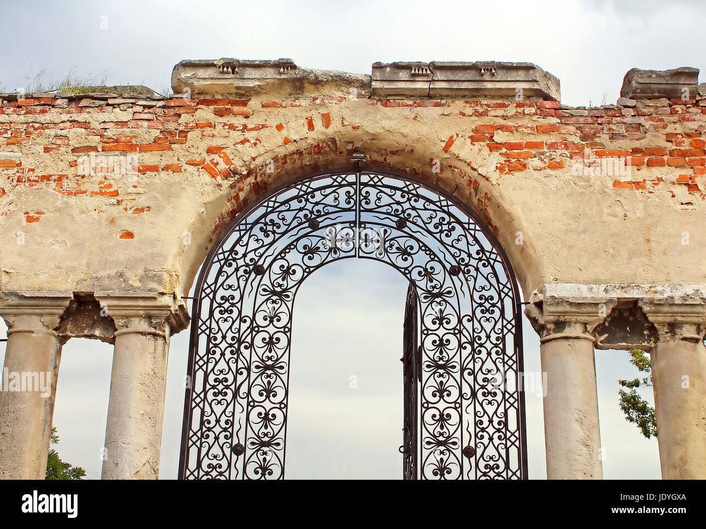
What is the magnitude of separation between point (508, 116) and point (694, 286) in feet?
6.28

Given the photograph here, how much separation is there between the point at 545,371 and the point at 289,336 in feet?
6.29

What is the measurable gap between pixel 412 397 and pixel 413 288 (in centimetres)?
88

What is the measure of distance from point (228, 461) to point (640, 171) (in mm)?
3818

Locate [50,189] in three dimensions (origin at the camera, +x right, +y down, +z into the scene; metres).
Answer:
(-2.33, -0.58, 6.01)

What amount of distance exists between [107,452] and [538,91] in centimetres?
424

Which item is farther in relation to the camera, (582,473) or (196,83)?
(196,83)

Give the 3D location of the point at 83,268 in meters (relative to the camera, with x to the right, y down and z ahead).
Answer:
(-1.99, 0.03, 5.78)

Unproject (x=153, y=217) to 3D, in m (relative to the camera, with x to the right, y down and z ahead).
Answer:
(-1.51, -0.36, 5.92)

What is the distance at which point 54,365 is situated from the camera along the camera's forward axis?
222 inches

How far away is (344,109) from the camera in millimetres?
6258

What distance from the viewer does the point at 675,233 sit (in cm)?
586

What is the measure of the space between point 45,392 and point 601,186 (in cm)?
438

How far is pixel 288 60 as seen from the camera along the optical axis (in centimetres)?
623

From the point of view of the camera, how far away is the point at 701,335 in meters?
5.67

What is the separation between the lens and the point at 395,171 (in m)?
6.59

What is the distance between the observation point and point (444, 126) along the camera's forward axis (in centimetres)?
621

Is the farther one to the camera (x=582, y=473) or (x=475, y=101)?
(x=475, y=101)

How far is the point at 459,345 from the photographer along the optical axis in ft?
19.6

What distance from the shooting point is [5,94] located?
20.7ft
